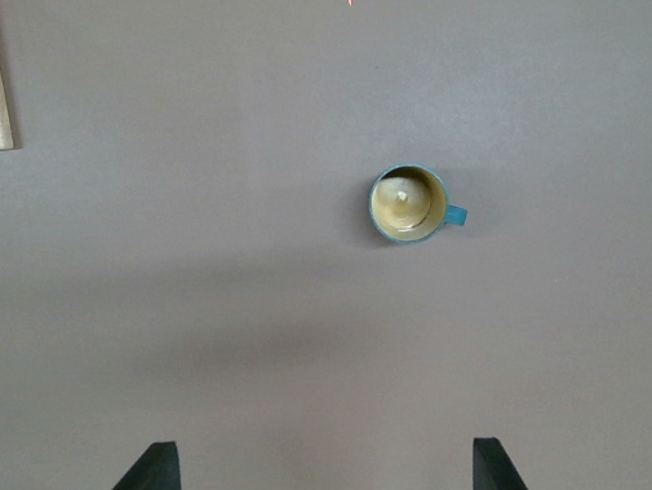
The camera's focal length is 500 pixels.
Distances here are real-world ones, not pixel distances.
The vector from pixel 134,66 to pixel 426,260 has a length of 0.416m.
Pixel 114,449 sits 0.680m from the camera.
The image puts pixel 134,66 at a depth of 0.610m.
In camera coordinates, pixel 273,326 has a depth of 0.638m.
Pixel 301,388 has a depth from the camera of 0.646m.
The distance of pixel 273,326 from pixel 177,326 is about 0.123m.
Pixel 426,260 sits 0.610m from the camera.
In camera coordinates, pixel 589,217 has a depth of 0.586m.
